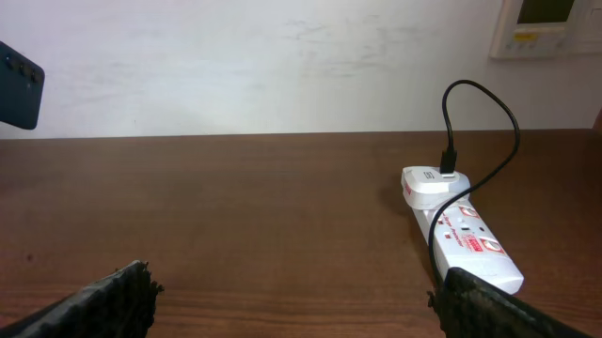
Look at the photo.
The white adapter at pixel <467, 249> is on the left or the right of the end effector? Right
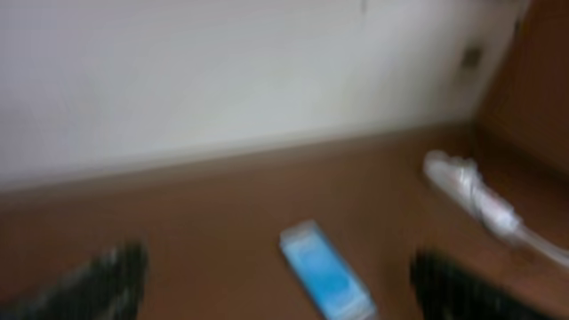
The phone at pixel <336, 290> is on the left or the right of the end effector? Right
